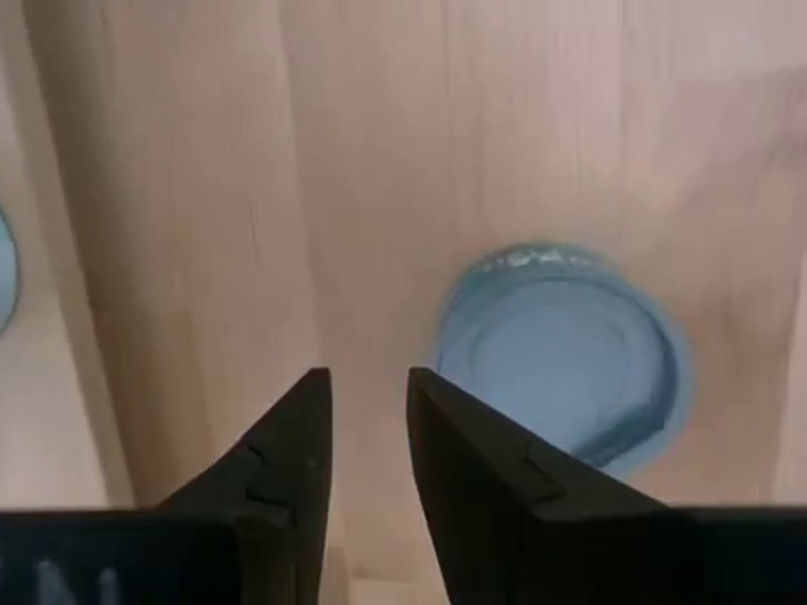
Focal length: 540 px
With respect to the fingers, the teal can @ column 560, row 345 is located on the right.
